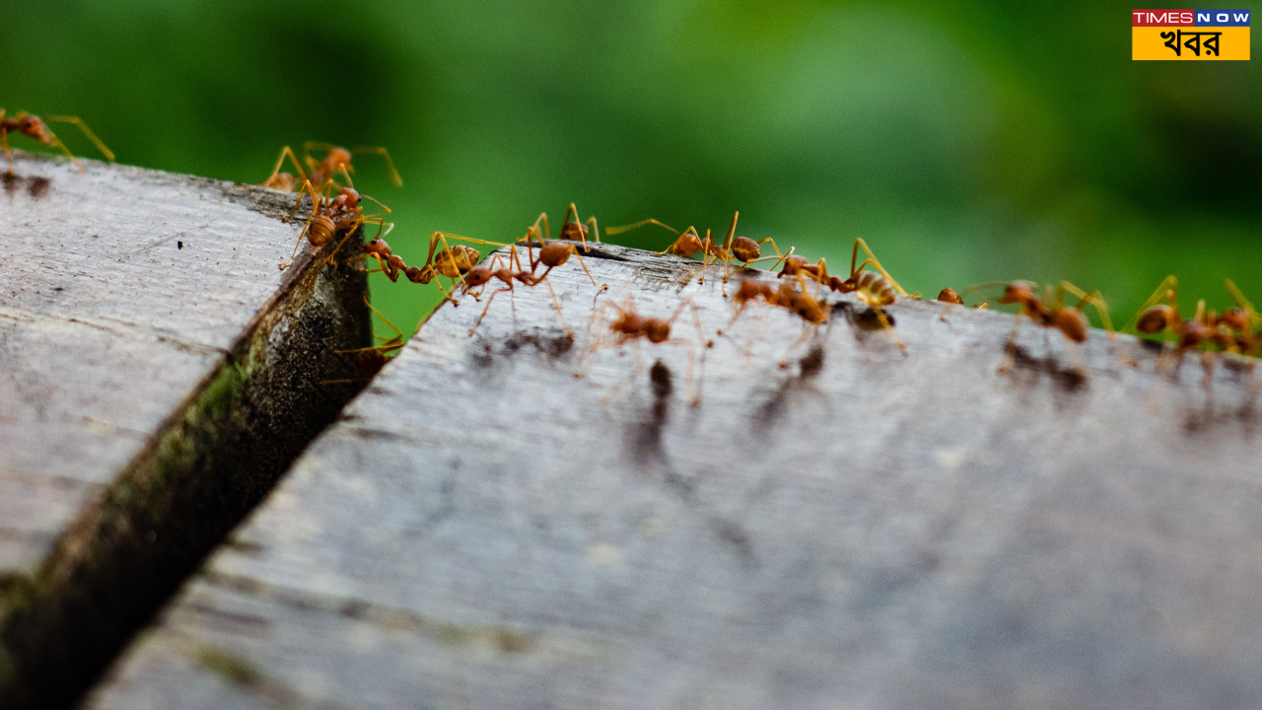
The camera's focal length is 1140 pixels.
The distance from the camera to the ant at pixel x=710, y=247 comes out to 8 centimeters.
